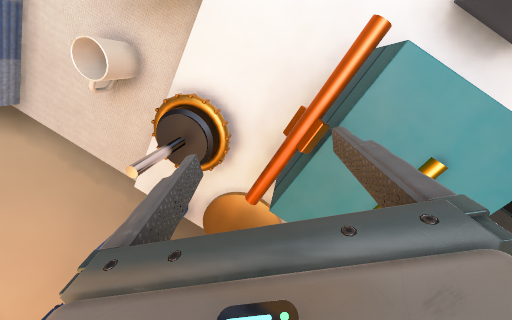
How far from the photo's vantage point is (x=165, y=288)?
0.065 m

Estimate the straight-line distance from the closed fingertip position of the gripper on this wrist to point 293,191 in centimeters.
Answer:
9.4

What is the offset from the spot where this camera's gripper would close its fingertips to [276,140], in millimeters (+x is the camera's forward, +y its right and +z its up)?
(184, 29, 28)

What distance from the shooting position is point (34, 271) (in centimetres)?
40.0

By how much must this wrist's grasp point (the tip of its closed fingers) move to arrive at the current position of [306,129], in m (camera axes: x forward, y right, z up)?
(0.028, 0.047, 0.026)

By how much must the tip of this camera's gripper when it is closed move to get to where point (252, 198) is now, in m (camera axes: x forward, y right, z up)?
(0.077, -0.013, -0.058)

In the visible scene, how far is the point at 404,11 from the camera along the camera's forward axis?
0.287m

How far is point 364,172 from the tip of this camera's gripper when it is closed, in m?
0.094

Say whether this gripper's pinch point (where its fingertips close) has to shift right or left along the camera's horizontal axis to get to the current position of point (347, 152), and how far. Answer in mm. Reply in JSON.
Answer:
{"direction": "right", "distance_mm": 61}

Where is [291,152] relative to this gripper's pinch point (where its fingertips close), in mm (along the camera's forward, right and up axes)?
(43, 33, 2)

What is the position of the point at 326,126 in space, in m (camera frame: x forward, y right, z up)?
(0.229, 0.075, 0.036)

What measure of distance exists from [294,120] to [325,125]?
3.9 cm

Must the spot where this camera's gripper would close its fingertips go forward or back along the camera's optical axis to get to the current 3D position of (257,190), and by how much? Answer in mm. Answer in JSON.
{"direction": "forward", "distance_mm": 71}

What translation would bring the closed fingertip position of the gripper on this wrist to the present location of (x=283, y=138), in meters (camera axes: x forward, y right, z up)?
(0.180, 0.041, 0.032)

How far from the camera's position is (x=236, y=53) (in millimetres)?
348

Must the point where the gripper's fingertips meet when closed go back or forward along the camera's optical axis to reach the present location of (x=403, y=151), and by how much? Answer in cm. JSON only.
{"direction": "forward", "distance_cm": 2.5}

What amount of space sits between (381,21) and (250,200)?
0.761 feet

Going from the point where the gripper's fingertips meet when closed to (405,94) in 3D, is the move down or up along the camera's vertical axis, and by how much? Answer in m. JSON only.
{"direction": "up", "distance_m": 0.057}

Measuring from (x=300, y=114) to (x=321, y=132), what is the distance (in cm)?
3.3

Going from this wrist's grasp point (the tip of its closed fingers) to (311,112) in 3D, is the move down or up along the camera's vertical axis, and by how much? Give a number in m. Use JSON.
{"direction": "up", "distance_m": 0.043}
